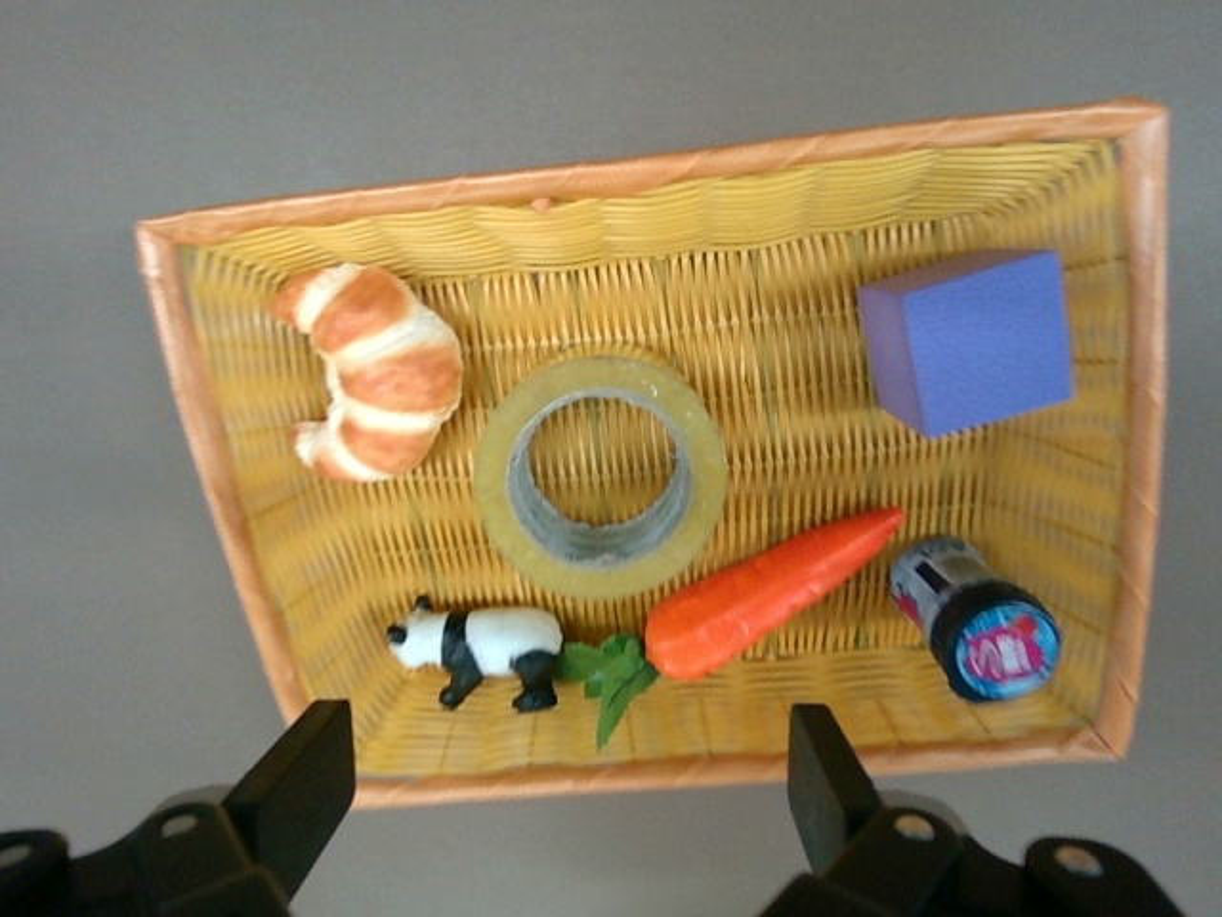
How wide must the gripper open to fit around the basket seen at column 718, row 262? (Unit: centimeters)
Looks like 27.9cm.
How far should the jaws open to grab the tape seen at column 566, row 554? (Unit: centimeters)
Maybe 11.0cm.
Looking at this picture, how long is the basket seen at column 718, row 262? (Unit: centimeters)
It's about 39.8cm long.
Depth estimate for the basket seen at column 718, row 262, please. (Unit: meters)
About 0.345m.
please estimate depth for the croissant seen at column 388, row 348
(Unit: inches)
12.3in or so.
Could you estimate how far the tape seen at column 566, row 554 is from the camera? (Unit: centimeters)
It's roughly 34.1cm from the lens.
